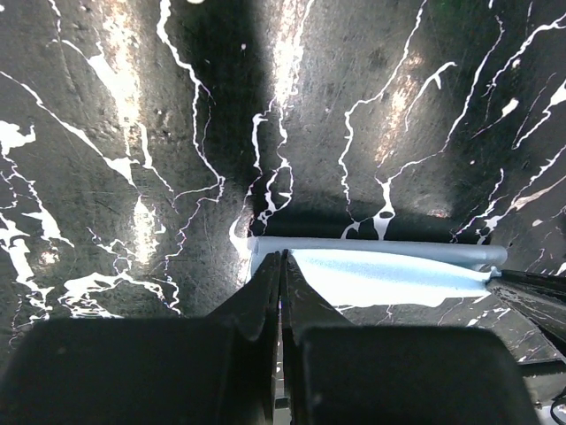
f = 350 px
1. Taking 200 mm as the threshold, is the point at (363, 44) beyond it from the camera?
No
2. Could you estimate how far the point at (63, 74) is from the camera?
10.0 cm
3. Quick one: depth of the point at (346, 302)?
21.1 cm
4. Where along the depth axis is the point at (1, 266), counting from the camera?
14.4 cm
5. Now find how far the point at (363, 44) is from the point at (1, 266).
16.8 cm
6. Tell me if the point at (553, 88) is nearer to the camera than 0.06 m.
No
